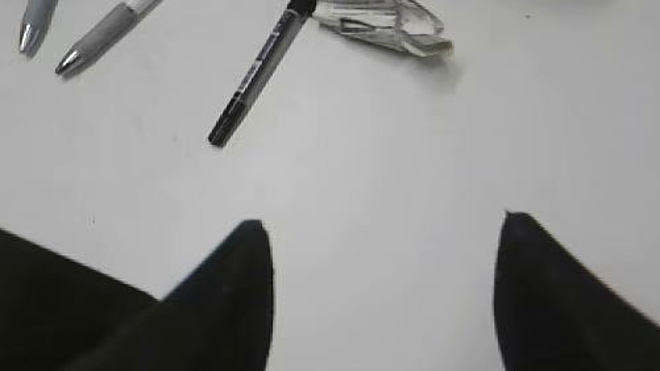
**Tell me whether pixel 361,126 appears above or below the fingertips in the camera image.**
above

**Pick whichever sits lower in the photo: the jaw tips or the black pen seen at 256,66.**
the jaw tips

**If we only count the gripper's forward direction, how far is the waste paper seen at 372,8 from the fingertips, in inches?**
10.0 inches

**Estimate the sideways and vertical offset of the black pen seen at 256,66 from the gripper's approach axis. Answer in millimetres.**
67 millimetres to the left, then 39 millimetres down

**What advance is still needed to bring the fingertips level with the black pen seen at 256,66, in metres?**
0.237 metres

